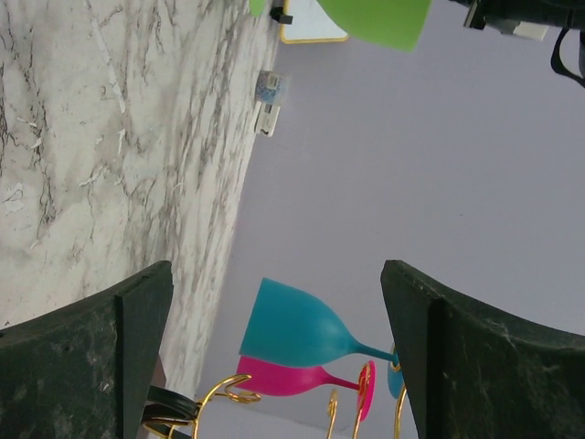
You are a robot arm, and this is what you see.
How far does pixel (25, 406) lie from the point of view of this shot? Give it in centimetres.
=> 6.5 centimetres
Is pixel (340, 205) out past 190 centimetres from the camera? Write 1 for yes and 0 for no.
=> 0
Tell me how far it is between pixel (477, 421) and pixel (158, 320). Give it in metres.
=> 0.103 metres
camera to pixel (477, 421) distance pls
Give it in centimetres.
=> 7.7 centimetres
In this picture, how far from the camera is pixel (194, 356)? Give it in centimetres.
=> 73.2 centimetres
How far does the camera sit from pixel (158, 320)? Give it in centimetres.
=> 12.9 centimetres
